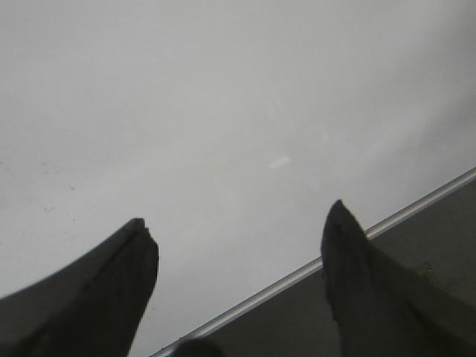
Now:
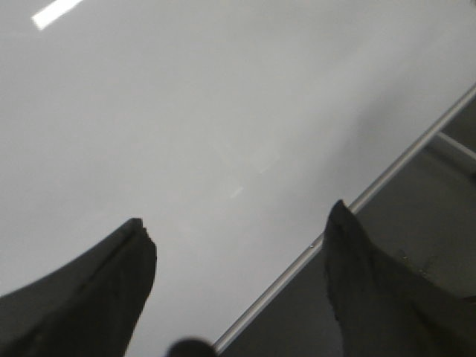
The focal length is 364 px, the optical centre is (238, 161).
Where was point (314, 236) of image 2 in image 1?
[367, 225]
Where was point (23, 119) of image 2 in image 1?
[131, 37]
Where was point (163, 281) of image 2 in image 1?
[216, 230]
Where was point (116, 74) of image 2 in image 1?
[228, 11]
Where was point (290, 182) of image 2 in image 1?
[361, 164]
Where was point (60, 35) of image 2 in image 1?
out of view
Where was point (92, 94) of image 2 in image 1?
[200, 26]
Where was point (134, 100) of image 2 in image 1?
[238, 43]
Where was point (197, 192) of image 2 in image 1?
[270, 151]
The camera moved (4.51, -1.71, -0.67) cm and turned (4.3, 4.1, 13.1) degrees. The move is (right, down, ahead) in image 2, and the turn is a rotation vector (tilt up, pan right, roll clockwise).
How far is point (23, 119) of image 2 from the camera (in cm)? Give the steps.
Same point in image 1: (131, 37)
Lens distortion: small
With the camera's turn undone = (131, 37) rotated by (-4.3, -4.1, -13.1) degrees = (82, 94)
Shift in x = 82 − 23 = 59 px
Pixels from centre = 82 − 238 = -156 px
Depth = (focal length × move right − pixels from centre × move ahead) / shift = (364 × 4.51 − (-156) × (-0.67)) / 59 = (1641.64 − 104.52) / 59 = 1537.12 / 59 = 26.1 cm
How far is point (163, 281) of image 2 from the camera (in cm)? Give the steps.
Same point in image 1: (216, 230)
Lens distortion: small
With the camera's turn undone = (216, 230) rotated by (-4.3, -4.1, -13.1) degrees = (209, 265)
Shift in x = 209 − 163 = 46 px
Pixels from centre = 209 − 238 = -29 px
Depth = (focal length × move right − pixels from centre × move ahead) / shift = (364 × 4.51 − (-29) × (-0.67)) / 46 = (1641.64 − 19.43) / 46 = 1622.21 / 46 = 35.3 cm
